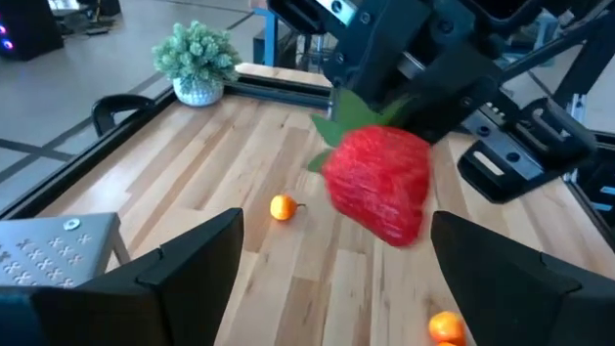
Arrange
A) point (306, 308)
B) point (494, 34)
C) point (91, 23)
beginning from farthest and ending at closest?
point (91, 23)
point (306, 308)
point (494, 34)

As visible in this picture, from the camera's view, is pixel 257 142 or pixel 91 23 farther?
pixel 91 23

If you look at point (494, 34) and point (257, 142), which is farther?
point (257, 142)

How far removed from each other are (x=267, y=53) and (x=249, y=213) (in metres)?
1.502

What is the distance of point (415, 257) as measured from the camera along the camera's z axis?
380 millimetres

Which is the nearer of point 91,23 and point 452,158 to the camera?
point 452,158

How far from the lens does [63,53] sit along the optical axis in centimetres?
302.9

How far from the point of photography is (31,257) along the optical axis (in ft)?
0.610

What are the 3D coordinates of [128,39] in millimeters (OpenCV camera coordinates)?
(-1962, -1464, 3458)

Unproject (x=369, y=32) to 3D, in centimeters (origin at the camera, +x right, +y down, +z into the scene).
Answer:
(3.0, -6.8, 15.3)

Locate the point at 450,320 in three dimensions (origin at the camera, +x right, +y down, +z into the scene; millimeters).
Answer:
(134, 138, 292)

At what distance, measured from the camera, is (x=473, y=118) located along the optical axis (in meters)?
0.163

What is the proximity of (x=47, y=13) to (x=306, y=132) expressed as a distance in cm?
366.8

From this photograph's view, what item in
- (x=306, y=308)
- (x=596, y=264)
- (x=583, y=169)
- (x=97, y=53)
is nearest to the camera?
(x=306, y=308)

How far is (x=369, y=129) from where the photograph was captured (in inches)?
3.49

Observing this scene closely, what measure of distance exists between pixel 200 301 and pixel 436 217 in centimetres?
7.6

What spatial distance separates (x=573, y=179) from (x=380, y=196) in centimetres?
62.1

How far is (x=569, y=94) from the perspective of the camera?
0.540 meters

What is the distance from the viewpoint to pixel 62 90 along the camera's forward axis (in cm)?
247.1

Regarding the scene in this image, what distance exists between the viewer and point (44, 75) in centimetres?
263.9

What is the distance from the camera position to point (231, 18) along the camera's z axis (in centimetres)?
434.4

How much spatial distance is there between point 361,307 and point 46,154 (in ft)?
7.232

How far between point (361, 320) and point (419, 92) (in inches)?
10.01
